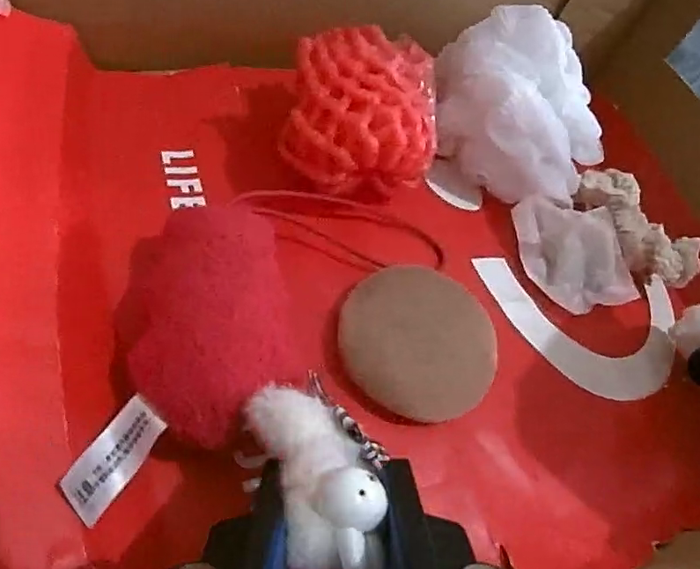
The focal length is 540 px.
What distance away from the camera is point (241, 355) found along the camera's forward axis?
5.05 inches

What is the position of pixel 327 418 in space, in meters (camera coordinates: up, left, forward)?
(-0.030, 0.005, 0.117)

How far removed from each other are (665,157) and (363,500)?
29.4 cm

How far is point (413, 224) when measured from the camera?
21.2cm

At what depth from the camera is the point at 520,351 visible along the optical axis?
0.195 m

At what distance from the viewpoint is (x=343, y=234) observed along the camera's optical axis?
0.645 ft

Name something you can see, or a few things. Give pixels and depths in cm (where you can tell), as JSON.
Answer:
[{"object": "small white plush toy", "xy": [336, 486], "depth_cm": 9.5}, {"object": "orange mesh puff", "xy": [358, 116]}]

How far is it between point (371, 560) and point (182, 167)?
0.153 metres

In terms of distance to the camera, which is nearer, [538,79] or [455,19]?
[538,79]

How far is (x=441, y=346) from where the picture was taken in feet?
0.557

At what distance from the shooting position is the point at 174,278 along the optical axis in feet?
0.434

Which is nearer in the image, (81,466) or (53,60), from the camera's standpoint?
(81,466)

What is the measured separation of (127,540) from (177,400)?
0.119 ft

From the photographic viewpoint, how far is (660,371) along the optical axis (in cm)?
22.2

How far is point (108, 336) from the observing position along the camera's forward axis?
135mm

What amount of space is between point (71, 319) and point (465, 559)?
0.111 m

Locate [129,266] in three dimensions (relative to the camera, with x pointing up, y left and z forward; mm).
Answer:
(7, 69, 160)

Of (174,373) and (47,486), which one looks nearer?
(47,486)
